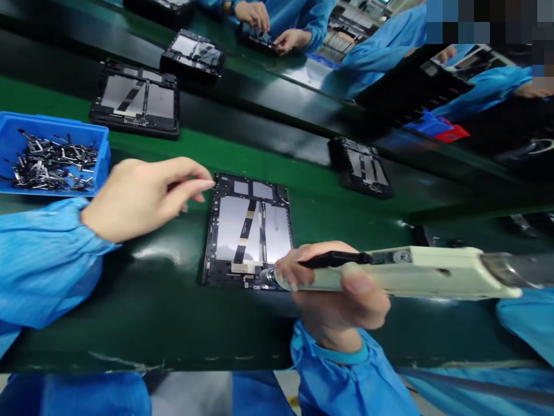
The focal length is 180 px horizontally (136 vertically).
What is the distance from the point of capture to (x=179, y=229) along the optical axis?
10.23 inches

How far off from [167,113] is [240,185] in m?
0.249

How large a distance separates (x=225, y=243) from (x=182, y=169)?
17.1 cm

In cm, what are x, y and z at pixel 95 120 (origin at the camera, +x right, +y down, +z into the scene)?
(-29.4, -20.2, 22.4)

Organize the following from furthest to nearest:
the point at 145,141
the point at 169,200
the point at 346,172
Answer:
the point at 346,172 > the point at 145,141 > the point at 169,200

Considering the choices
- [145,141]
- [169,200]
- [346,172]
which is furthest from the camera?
[346,172]

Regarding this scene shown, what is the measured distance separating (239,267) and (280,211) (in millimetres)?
157

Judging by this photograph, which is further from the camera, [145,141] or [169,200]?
[145,141]

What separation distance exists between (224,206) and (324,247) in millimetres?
165

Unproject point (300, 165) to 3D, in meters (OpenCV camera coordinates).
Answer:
(0.054, -0.143, 0.522)

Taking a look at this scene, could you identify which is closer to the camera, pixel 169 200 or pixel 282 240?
pixel 169 200

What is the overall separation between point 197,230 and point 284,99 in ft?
2.447

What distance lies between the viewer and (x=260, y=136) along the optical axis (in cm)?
53.7

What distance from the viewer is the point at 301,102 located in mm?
778

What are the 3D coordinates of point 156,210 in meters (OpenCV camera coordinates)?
(-0.088, 0.003, 0.118)

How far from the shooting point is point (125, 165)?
107 mm

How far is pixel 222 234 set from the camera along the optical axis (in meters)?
0.262

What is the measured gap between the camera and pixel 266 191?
0.362 m

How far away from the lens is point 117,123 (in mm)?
244

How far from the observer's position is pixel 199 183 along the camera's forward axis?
6.06 inches

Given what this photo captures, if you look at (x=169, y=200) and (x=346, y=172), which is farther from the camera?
(x=346, y=172)

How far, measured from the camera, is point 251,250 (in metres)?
0.284

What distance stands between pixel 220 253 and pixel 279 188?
20.8cm
